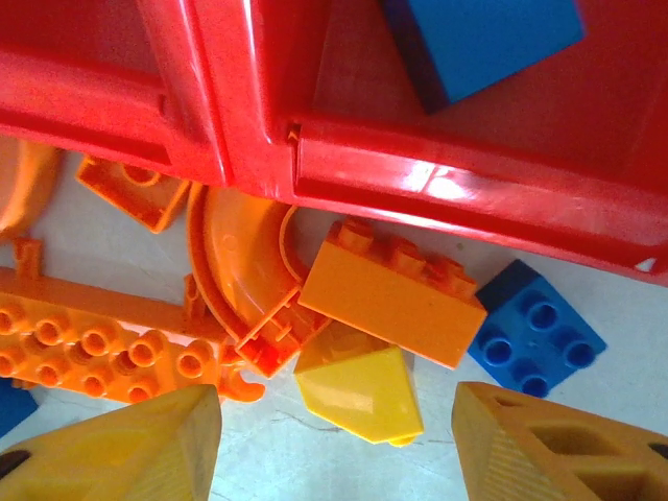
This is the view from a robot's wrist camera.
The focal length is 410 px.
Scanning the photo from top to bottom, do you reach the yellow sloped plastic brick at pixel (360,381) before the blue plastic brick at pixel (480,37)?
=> no
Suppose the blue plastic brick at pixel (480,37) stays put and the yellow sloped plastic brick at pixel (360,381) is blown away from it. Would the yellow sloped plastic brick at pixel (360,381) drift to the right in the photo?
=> no
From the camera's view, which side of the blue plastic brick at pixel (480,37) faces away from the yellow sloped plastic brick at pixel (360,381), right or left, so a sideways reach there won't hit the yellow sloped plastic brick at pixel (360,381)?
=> right
